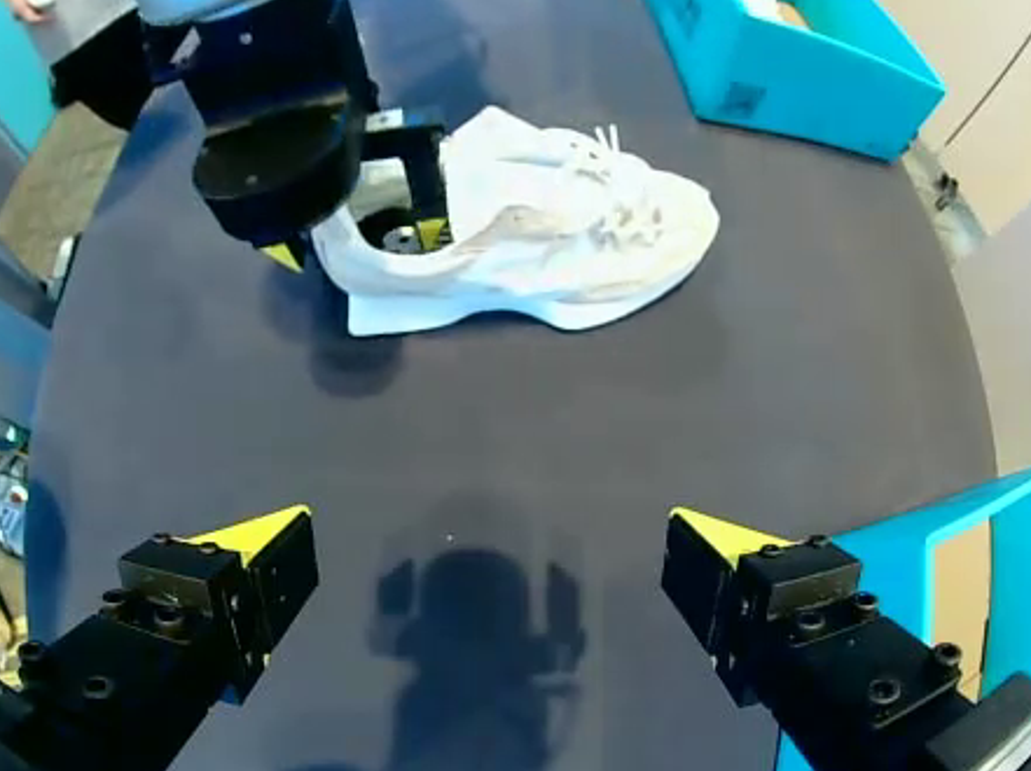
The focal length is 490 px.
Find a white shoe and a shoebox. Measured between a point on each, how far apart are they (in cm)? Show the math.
White shoe: at (569, 232), depth ≈ 27.7 cm
Shoebox: at (845, 80), depth ≈ 35.1 cm
Difference in the image plane ≈ 37.0 cm
Depth difference = 35.1 − 27.7 = 7.4 cm
Distance = √(difference in the image plane² + depth difference²) = √(37.0² + 7.4²) = 37.7 cm
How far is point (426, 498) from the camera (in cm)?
30.6
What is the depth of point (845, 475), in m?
0.311
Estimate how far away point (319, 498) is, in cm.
30.3
